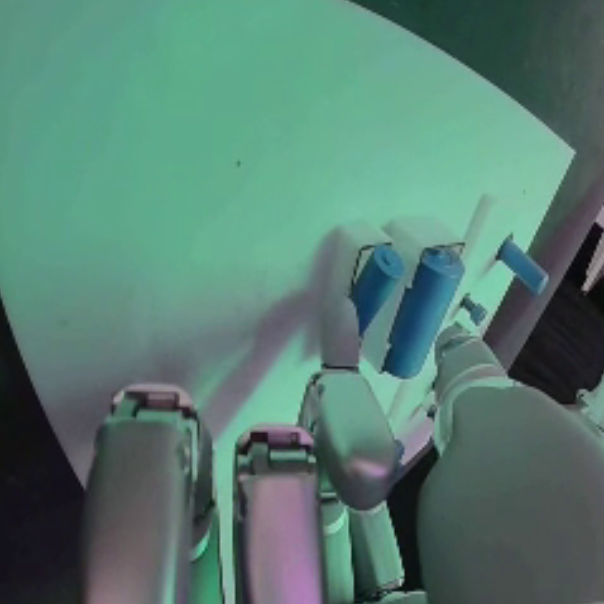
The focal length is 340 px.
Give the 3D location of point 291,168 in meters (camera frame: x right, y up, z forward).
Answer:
(-0.004, 0.034, 0.111)

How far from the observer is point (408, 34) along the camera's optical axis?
0.351ft

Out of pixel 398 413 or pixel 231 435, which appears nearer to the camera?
pixel 231 435

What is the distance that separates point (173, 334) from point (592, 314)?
2.553 meters

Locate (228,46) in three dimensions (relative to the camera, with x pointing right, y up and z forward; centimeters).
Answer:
(-2.1, 5.2, 8.2)

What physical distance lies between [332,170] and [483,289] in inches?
8.01

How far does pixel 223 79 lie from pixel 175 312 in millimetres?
56

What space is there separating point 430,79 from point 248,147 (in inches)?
3.02

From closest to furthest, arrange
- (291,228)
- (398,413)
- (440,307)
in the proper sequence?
1. (291,228)
2. (440,307)
3. (398,413)

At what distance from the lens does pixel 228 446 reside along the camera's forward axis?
0.158 meters

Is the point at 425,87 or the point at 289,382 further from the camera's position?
the point at 289,382

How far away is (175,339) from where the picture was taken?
0.113m

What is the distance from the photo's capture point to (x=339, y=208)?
0.131 m

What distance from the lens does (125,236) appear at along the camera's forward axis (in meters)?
0.088

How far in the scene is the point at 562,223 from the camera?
0.351 m

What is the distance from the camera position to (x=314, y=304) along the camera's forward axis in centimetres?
14.9

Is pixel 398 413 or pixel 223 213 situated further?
pixel 398 413

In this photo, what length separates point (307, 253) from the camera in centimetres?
13.3

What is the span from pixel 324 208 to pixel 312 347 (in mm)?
58

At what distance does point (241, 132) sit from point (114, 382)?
7.0cm

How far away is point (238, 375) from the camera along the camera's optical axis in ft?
0.462

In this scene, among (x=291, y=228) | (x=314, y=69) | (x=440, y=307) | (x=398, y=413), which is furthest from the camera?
(x=398, y=413)

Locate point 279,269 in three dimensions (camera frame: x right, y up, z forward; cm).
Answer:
(-0.8, 1.0, 12.8)
